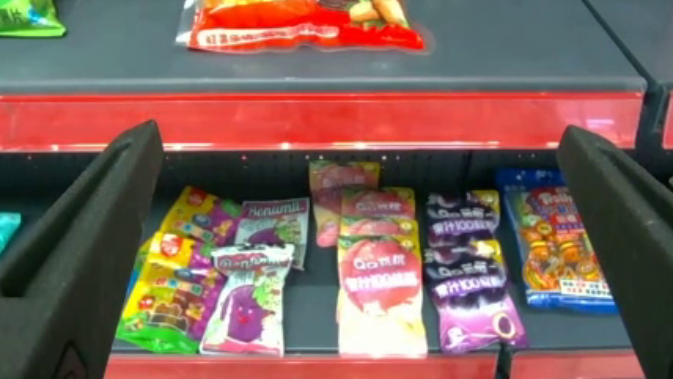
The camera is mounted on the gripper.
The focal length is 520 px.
Operator: What is the true 3D distance from pixel <494, 280> to pixel <628, 197> in inches?
Robot: About 25.4 inches.
Operator: What's the depth to pixel <357, 7> in inches?
Robot: About 14.7 inches.
Operator: Identify the one closer to the camera: pixel <337, 3> or pixel <628, 197>.
Robot: Pixel <628, 197>.
